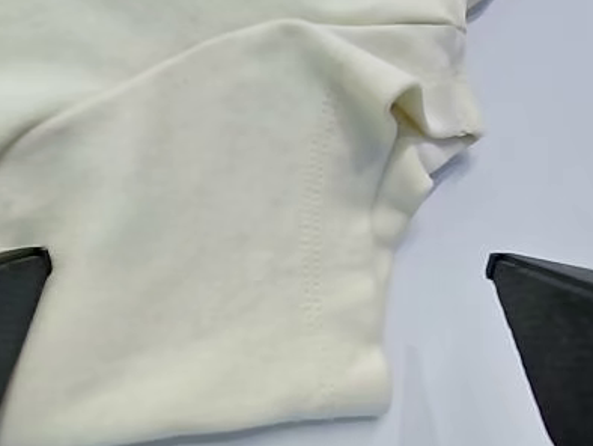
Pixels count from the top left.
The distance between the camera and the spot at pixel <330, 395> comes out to 11.3 centimeters.
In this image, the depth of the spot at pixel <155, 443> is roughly 10.2 centimeters.
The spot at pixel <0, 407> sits 7.9 centimeters from the camera.
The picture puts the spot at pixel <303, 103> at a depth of 12.6 centimeters.
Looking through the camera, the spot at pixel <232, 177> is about 10.9 centimeters away.
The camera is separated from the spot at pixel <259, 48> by 12.6 centimeters.
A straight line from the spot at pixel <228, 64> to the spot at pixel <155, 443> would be 9.4 centimeters long.
